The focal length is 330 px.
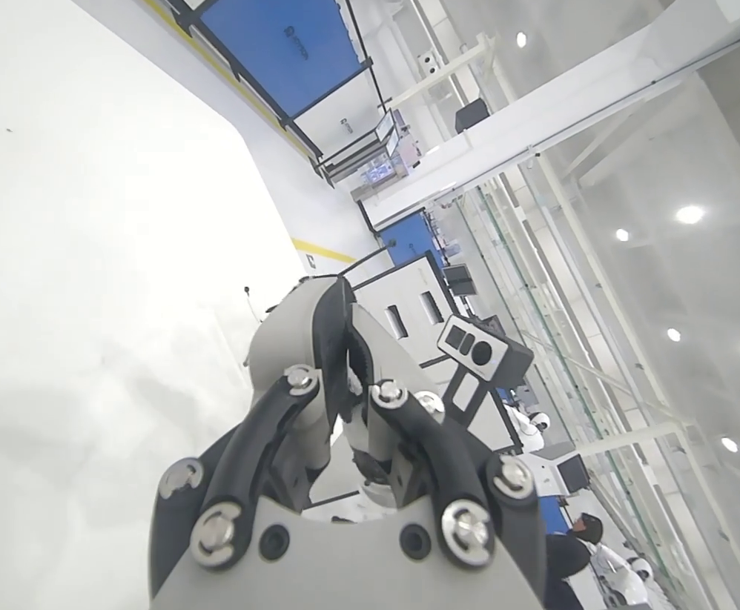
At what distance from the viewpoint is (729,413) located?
131.27 inches

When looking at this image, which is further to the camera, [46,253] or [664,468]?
[664,468]

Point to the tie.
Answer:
[368, 257]

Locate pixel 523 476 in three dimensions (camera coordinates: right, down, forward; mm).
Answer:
(32, 37, 76)

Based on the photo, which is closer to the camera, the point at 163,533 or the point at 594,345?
the point at 163,533

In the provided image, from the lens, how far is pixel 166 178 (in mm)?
343

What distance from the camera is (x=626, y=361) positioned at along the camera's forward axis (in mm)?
3932

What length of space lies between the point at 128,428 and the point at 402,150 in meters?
3.557

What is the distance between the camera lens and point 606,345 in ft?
13.426

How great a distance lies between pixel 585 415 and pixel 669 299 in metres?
1.592

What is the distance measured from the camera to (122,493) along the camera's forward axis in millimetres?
194

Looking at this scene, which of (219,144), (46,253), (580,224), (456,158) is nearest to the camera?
(46,253)

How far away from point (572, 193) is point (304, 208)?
3.275 meters

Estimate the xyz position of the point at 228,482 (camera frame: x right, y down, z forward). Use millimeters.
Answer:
(-30, 37, 67)

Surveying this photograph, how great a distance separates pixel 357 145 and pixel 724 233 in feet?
9.929

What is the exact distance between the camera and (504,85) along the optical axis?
3824 mm

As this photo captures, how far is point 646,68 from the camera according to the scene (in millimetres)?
2540

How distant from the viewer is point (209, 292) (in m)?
0.338
